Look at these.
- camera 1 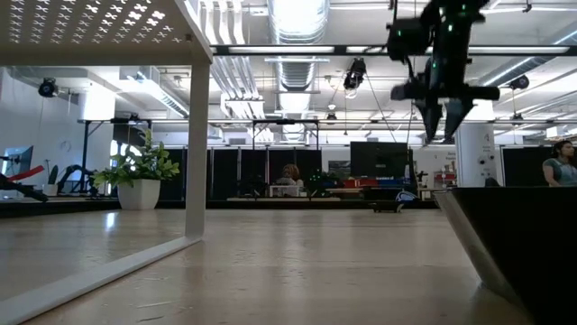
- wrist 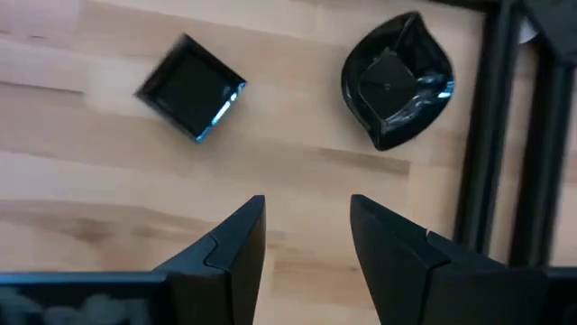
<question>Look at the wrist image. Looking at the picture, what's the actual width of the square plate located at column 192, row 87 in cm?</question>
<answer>6.2 centimeters</answer>
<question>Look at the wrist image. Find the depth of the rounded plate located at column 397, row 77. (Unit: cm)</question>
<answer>23.1 centimeters</answer>
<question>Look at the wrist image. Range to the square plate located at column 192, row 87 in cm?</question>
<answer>23.1 centimeters</answer>
